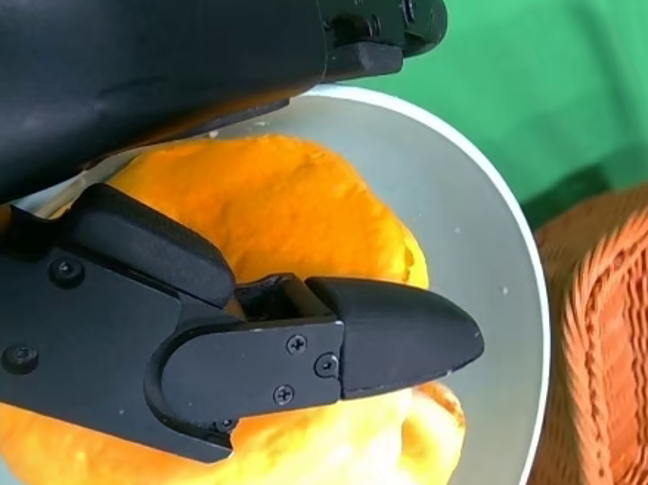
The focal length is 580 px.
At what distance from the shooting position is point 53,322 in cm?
8.2

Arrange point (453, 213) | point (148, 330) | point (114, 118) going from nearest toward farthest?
1. point (114, 118)
2. point (148, 330)
3. point (453, 213)

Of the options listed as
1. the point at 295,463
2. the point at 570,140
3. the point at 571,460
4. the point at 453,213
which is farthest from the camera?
the point at 570,140

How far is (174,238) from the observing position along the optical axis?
92 mm

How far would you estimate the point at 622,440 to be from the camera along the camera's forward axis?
423mm

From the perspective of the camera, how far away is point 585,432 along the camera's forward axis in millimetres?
259

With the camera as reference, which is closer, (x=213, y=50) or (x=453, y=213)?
(x=213, y=50)

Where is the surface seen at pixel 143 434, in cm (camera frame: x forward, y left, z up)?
(9.3, 2.9, -3.1)

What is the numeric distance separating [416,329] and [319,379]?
0.022 m

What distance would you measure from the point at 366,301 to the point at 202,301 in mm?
30

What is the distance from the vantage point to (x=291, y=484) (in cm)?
11.9

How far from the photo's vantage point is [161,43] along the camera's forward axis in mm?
65

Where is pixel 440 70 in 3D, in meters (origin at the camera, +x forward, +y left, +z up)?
(0.279, -0.057, 0.084)

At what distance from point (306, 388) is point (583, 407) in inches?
7.91

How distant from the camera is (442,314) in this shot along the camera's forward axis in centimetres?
11.5

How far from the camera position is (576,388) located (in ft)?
0.827

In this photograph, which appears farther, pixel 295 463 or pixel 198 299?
pixel 295 463

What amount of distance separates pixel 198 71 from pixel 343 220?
0.238ft

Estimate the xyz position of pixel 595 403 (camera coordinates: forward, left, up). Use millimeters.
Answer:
(257, -123, -73)

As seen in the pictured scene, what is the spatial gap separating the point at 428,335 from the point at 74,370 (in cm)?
6.3

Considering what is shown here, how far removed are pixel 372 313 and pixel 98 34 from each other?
0.211 ft

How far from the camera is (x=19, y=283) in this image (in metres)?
0.078

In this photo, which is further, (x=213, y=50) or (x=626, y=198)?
(x=626, y=198)
